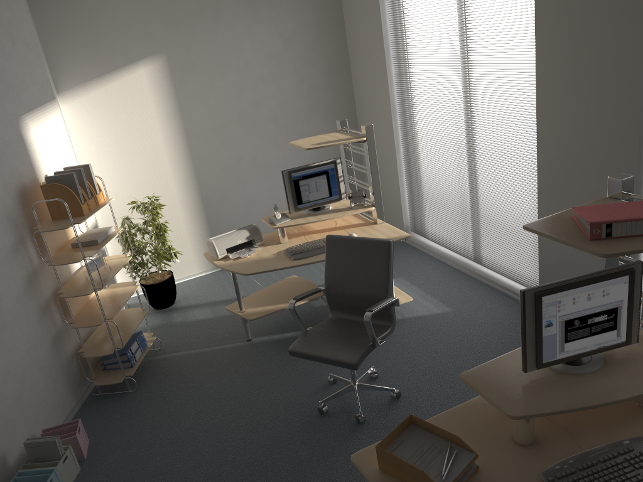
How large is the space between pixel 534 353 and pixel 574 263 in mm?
1951

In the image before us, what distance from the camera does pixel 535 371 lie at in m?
2.34

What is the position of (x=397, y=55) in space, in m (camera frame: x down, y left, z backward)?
(-1.84, -0.75, -5.51)

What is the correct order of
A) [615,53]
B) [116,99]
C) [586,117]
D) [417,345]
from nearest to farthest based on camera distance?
[615,53] < [586,117] < [417,345] < [116,99]

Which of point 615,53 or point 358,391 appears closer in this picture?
point 615,53

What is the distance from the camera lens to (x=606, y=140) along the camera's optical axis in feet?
11.1

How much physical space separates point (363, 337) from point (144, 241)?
322 cm

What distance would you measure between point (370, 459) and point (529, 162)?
278cm

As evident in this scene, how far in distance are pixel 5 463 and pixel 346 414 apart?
2.10m

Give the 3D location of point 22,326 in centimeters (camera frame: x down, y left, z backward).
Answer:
(56, 198, -368)

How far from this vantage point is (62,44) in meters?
5.03

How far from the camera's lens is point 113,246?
5708 mm

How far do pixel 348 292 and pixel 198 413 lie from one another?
1.36 metres

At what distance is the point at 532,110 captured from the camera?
4.14 metres

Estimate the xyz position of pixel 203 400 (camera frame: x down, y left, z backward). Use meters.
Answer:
(1.15, 0.85, -4.02)

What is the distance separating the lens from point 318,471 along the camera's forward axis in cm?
320

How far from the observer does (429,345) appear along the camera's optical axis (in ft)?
13.8

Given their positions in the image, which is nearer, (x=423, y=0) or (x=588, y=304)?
(x=588, y=304)

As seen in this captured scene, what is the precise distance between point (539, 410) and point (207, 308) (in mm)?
3784

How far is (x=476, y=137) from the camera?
464cm

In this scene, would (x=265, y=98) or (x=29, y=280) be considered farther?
(x=265, y=98)

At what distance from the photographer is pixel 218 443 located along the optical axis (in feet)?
11.7

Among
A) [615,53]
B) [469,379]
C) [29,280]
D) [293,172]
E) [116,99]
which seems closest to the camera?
[469,379]
